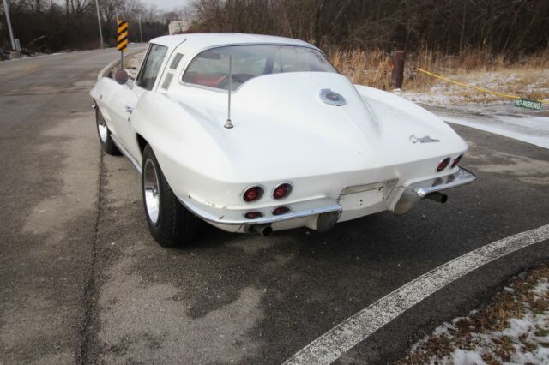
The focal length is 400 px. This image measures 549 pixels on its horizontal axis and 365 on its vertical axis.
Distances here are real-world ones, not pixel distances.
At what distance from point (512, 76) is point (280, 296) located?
1241 cm

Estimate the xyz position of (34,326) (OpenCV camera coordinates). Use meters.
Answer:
(-1.30, 0.78, 2.16)

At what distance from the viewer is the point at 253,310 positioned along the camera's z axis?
2.34 m

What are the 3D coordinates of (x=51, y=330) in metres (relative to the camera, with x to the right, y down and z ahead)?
(-1.19, 0.79, 2.12)

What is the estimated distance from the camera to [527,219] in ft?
11.6

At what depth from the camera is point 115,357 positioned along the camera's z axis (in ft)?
6.44

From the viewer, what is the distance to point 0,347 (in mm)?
2004

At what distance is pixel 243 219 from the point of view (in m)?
2.14

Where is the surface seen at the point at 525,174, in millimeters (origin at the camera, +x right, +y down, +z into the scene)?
(3006, -98, 4746)

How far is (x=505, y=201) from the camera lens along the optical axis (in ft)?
12.9

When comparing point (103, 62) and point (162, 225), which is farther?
point (103, 62)

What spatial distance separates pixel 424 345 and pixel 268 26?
17.5m

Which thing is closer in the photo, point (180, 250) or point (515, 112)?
point (180, 250)

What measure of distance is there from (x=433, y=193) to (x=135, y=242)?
2208mm

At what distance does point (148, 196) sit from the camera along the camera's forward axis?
3.09 m

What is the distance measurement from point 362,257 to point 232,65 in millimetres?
1848

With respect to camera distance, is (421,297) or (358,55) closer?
(421,297)

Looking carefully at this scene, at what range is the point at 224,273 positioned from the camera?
2.68m

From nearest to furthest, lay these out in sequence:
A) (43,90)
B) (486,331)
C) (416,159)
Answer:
1. (486,331)
2. (416,159)
3. (43,90)

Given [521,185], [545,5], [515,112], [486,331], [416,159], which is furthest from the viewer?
[545,5]

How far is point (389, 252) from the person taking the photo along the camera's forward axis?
3006 millimetres

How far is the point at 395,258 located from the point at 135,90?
2815 millimetres

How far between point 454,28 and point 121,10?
77651mm
